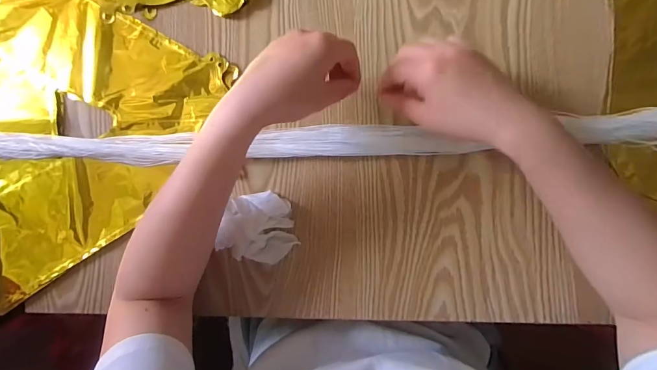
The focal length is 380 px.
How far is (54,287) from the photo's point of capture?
1.292 feet

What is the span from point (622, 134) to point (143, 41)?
48.1cm

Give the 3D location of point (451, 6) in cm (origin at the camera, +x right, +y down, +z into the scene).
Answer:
(12.2, -18.1, 39.5)

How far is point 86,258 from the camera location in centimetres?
38.7

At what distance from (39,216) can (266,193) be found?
0.261 meters

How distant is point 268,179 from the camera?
1.289 feet

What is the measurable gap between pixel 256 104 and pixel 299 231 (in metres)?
0.163

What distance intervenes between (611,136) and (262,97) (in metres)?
0.329

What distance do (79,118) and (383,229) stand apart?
348 mm

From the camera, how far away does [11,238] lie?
398 millimetres

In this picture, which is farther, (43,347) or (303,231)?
(43,347)

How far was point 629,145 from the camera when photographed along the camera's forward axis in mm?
388

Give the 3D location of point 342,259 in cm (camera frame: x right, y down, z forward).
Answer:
(1.2, 7.6, 39.4)

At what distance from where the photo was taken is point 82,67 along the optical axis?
0.386 metres

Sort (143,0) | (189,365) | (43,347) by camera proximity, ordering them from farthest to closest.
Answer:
(43,347)
(143,0)
(189,365)

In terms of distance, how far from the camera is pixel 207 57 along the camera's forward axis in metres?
0.390

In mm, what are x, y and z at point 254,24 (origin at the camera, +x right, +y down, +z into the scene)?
(-79, -170, 393)

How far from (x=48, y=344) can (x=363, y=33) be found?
113.6cm

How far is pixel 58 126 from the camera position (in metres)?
0.391

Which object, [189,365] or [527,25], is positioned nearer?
[189,365]

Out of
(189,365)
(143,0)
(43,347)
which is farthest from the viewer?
(43,347)

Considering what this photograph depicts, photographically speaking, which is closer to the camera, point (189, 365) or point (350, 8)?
point (189, 365)

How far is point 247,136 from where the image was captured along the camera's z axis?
286 millimetres
